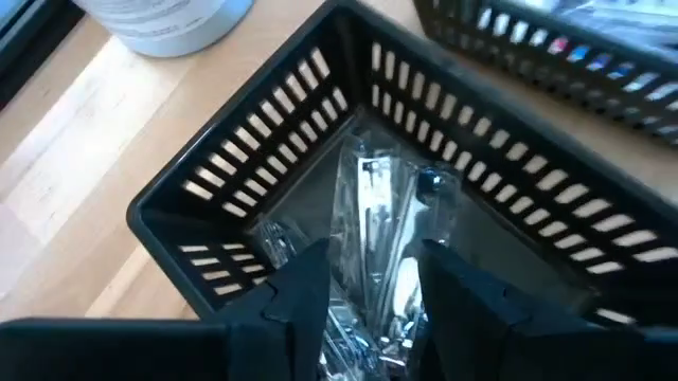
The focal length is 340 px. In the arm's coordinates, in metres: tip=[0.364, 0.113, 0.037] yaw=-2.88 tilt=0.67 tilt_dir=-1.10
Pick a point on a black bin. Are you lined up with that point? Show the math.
Black bin: pixel (354, 70)
Going straight down, the gripper lands at: (379, 261)
Offset right in the picture ≈ -0.006 m
Offset up in the picture ≈ 0.077 m
Picture right, in the arm's axes = (cos(yaw), sin(yaw)) = (cos(-2.88), sin(-2.88)) = (-0.966, -0.259)
Picture up, in the arm's axes = (-sin(yaw), cos(yaw)) = (0.259, -0.966)
Move = offset right · picture right + offset up · picture up = -0.006 · (-0.966, -0.259) + 0.077 · (0.259, -0.966) = (0.026, -0.073) m
New position = tip + move = (0.364, 0.113) + (0.026, -0.073) = (0.390, 0.040) m
Distance to move = √(0.026² + (-0.073)²) = 0.077 m
Lined up (within 0.02 m)? 0.077 ≥ 0.02, so no
